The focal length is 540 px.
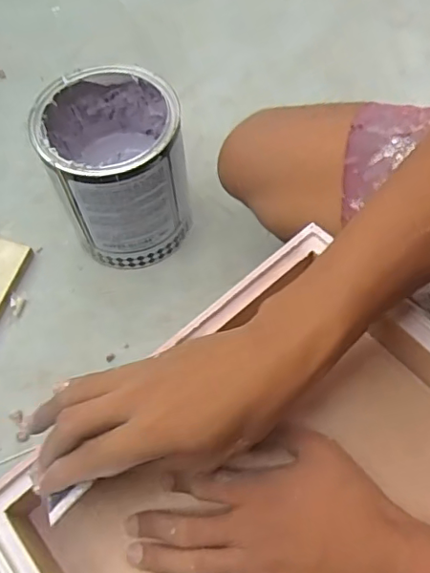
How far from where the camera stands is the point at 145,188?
0.58m

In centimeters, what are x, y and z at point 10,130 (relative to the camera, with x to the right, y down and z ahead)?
(-33.2, -25.4, 85.8)

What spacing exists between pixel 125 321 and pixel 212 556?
365 millimetres

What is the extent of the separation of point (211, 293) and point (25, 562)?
1.310 feet

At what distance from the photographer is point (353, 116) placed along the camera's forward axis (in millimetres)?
491

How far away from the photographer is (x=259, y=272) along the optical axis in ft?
1.34

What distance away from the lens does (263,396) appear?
1.030ft

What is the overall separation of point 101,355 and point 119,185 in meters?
0.22

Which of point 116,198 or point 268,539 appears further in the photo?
point 116,198

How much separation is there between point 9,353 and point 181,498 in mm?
365

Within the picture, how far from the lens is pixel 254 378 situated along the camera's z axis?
31.3 centimetres

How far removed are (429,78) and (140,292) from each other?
0.60m

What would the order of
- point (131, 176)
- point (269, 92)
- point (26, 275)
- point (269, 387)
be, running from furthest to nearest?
1. point (269, 92)
2. point (26, 275)
3. point (131, 176)
4. point (269, 387)

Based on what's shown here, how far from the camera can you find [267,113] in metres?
0.56

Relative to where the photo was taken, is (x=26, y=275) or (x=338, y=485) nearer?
(x=338, y=485)

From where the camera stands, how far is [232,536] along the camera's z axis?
347 millimetres

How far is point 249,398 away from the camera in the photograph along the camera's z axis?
0.31m

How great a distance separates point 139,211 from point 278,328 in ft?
1.07

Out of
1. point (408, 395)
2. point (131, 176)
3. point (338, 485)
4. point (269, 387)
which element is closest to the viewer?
point (269, 387)

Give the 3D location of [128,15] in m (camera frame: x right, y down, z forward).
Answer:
(-0.157, -0.491, 0.943)

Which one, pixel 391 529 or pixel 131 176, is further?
pixel 131 176

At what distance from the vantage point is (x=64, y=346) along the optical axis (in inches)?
26.14

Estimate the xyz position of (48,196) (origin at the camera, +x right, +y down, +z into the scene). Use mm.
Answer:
(-242, -132, 772)
